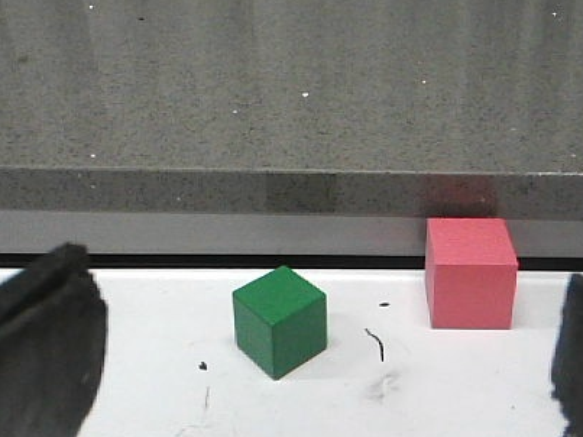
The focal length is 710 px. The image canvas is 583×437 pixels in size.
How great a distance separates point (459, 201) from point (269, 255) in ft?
0.549

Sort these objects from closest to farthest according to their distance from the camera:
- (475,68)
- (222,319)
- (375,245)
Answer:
(222,319), (375,245), (475,68)

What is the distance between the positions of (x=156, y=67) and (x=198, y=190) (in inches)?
9.28

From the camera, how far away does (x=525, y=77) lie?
70.2 centimetres

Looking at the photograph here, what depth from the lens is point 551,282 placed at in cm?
57.5

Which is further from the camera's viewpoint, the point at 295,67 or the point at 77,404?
the point at 295,67

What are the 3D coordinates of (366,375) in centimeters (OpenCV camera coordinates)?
(5.3, 10.8, 50.3)

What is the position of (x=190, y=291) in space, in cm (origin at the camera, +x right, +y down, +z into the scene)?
(-8.1, 5.8, 58.9)

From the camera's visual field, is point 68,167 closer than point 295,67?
Yes

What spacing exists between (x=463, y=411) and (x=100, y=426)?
233 mm

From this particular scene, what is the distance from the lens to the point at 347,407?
481 millimetres

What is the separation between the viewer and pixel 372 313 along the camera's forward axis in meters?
0.557

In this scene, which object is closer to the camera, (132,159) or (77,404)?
(77,404)

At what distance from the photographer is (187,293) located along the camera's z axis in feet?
1.927

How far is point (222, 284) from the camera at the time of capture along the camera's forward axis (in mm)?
594

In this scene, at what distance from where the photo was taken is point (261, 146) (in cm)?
59.1

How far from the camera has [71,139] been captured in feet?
2.009

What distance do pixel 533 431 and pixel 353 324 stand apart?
149 mm

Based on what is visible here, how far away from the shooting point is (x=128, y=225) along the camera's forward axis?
60.4 centimetres

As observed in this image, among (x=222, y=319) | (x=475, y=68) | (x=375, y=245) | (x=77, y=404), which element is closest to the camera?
(x=77, y=404)

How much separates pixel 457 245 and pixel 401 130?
13.2 cm

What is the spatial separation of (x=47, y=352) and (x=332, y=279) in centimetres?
50.7

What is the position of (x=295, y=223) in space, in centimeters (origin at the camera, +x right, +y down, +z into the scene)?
(0.4, 0.4, 58.9)
